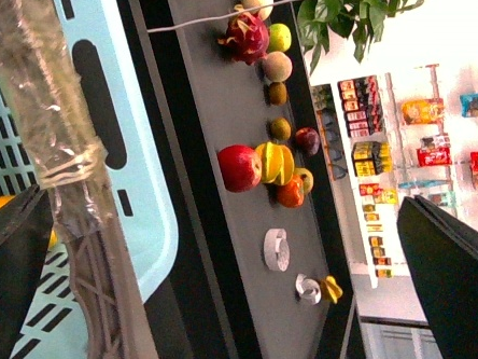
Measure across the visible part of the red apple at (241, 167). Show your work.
Actual size ≈ 9.3 cm
Endpoints: (235, 144), (247, 189)
Size in pixels = √((247 - 235)² + (189 - 144)²) = 47 px
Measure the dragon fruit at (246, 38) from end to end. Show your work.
Actual size ≈ 11.8 cm
Endpoints: (229, 20), (264, 57)
Size in pixels = √((264 - 229)² + (57 - 20)²) = 51 px
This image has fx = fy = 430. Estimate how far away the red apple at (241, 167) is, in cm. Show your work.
Depth = focal length × actual size / size in pixels = 430 × 9.3 / 47 = 85.1 cm
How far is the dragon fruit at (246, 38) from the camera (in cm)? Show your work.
Depth = focal length × actual size / size in pixels = 430 × 11.8 / 51 = 99.5 cm
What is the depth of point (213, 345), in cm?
68.7
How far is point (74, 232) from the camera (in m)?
0.10
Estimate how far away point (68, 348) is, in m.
0.26
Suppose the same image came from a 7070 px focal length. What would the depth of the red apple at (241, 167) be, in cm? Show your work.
Depth = focal length × actual size / size in pixels = 7070 × 9.3 / 47 = 1399.0 cm
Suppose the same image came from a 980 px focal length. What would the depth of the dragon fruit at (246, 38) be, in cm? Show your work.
Depth = focal length × actual size / size in pixels = 980 × 11.8 / 51 = 226.7 cm
